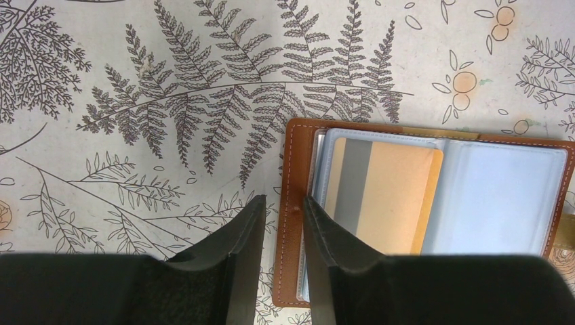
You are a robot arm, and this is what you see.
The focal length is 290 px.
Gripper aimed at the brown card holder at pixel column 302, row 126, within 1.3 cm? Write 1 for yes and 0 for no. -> 0
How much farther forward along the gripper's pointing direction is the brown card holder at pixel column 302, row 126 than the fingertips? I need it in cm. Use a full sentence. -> Looking down the gripper's axis, the fingertips are behind the brown card holder at pixel column 302, row 126 by 2.7 cm.
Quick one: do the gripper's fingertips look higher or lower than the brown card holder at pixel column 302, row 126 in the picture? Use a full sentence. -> In the picture, the gripper's fingertips appear lower than the brown card holder at pixel column 302, row 126.
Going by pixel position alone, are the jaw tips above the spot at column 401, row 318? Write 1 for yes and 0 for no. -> 1.
